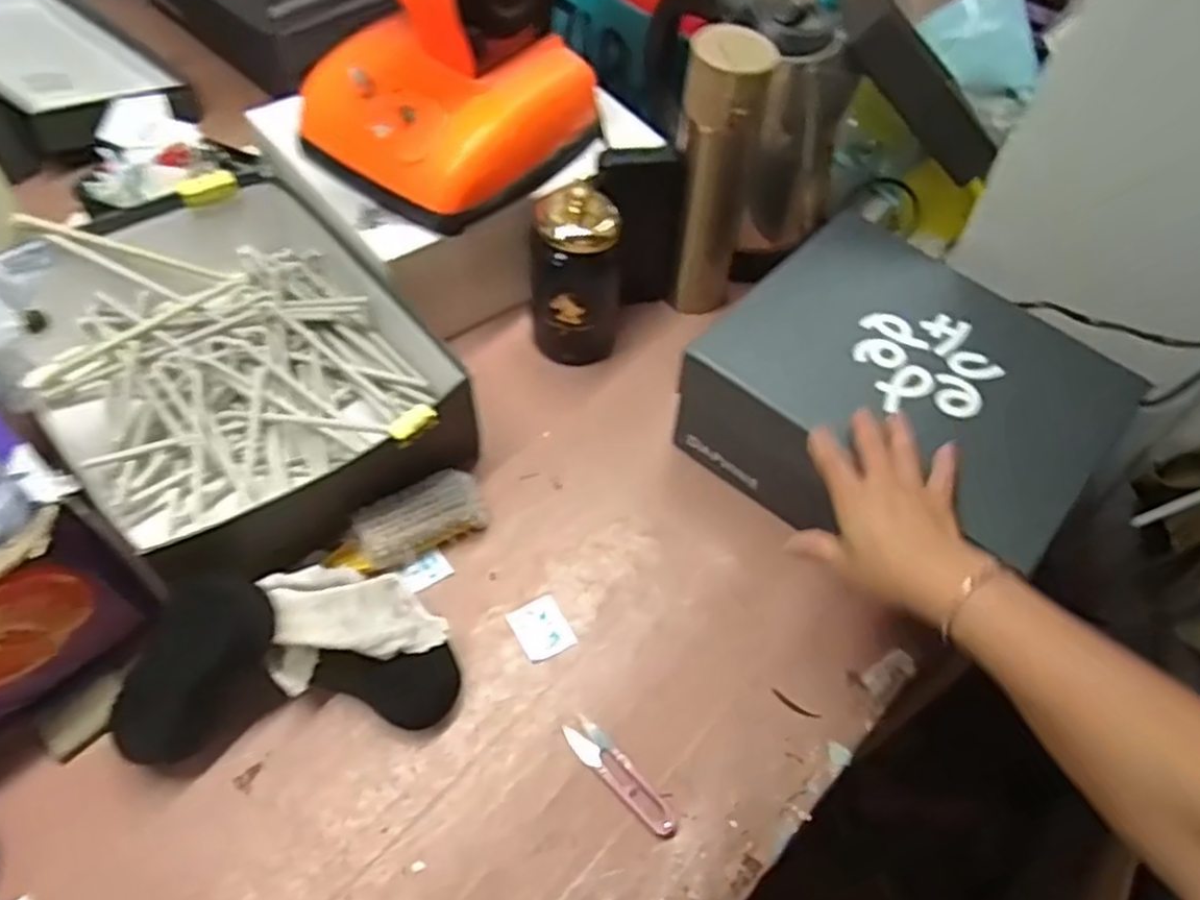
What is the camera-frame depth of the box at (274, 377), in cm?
64.0
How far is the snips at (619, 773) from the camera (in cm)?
56.5
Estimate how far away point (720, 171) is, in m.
0.676
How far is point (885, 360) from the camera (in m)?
0.612
